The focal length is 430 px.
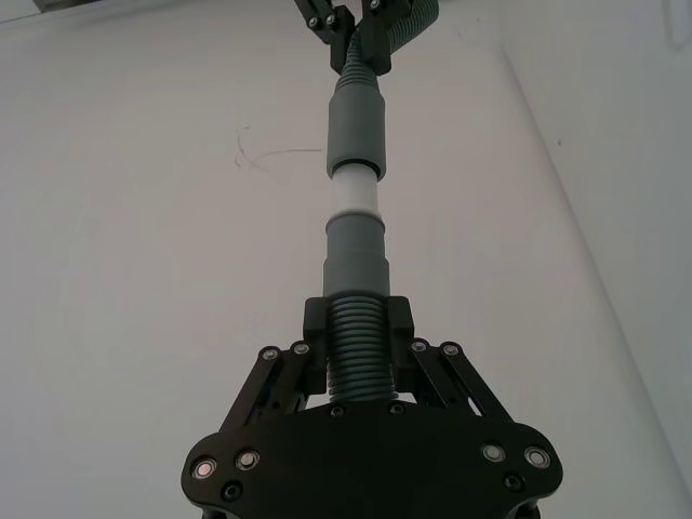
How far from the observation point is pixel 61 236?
453 mm

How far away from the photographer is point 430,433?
0.101 meters

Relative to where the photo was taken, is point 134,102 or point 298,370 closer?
point 298,370

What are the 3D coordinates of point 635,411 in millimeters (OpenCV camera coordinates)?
(220, 114, 319)

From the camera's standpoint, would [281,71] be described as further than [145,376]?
Yes

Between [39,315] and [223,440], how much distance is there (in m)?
0.412

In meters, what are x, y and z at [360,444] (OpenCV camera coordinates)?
(0.004, 0.042, 0.098)

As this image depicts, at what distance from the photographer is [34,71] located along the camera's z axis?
23.78 inches

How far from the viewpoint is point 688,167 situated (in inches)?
9.68

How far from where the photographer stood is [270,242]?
1.408ft

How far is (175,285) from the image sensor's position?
1.361 ft

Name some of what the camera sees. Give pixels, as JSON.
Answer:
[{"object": "cuff", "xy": [356, 254]}]

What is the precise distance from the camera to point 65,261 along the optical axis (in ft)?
1.435

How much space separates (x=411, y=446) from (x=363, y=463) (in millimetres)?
12

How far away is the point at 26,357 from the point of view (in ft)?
1.284

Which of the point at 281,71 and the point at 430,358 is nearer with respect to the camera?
the point at 430,358

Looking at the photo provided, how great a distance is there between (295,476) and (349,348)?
0.059m

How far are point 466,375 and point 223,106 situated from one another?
0.504m
